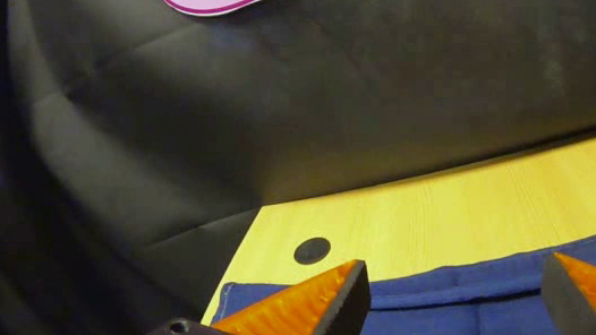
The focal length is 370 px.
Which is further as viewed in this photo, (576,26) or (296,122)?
(296,122)

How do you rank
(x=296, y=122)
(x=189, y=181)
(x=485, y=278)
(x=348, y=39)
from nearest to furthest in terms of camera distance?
(x=485, y=278) → (x=348, y=39) → (x=296, y=122) → (x=189, y=181)

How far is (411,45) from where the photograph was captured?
37.4 cm

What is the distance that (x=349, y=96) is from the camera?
1.436 ft

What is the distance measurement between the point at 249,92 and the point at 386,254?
0.286 meters

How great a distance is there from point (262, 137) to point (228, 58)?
134mm

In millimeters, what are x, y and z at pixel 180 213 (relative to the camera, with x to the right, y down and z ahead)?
(-231, 102, 672)

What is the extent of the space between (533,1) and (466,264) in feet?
1.141

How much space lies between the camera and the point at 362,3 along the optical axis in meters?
0.358

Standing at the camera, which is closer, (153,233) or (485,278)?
(485,278)

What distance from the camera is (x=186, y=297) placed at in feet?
2.578

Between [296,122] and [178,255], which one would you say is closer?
[296,122]

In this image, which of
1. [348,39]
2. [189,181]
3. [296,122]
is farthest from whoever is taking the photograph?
[189,181]

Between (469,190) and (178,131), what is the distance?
0.440 meters

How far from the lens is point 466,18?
33.7 cm

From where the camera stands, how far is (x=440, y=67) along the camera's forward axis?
0.381m

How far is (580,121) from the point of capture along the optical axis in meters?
0.377

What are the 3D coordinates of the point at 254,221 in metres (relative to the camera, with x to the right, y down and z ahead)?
(-0.081, 0.105, 0.631)

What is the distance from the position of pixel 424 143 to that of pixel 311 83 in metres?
0.174

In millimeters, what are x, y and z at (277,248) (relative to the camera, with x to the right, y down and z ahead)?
(-38, 134, 534)

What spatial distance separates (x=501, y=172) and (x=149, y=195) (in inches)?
24.01

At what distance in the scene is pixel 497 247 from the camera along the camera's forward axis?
0.332 metres

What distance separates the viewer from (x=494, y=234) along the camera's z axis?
0.350m
